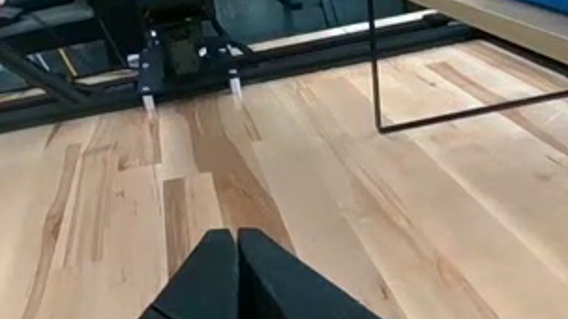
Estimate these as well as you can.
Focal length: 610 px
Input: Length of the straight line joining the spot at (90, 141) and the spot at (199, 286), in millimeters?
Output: 615 mm
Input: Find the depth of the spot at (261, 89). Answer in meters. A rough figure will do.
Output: 0.75 m
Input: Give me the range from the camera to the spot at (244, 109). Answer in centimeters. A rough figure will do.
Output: 69 cm
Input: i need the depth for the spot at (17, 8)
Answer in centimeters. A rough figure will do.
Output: 113 cm
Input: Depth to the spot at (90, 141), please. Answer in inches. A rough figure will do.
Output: 26 in
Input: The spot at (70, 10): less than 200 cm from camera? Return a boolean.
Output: true
